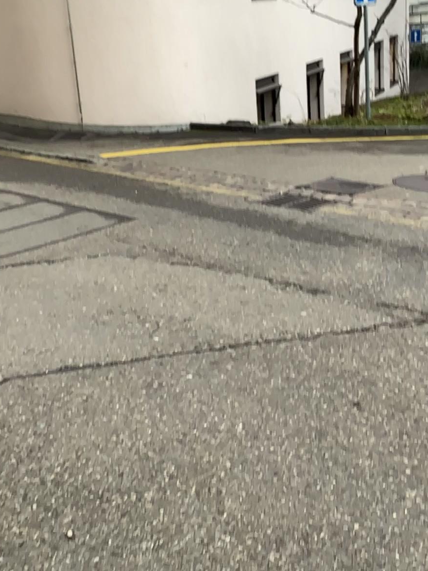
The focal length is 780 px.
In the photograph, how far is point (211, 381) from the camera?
10.6ft

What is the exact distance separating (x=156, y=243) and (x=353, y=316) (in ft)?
5.13

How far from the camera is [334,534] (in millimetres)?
2322

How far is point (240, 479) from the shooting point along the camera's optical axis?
259cm

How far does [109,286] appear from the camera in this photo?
4250 mm

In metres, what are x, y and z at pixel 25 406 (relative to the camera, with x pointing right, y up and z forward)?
(-0.73, -0.47, 3.07)

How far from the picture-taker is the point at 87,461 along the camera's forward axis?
271 centimetres

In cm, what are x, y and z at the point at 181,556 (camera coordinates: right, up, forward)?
(-9, -75, 225)

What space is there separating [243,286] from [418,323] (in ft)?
3.14

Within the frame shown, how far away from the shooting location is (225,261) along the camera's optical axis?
4.59 meters

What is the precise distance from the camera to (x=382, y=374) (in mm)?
3257

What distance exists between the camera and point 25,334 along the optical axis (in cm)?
372

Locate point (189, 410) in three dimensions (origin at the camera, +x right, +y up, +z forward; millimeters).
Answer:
(-95, -473, 3011)

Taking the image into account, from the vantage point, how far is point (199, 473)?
2.63 m
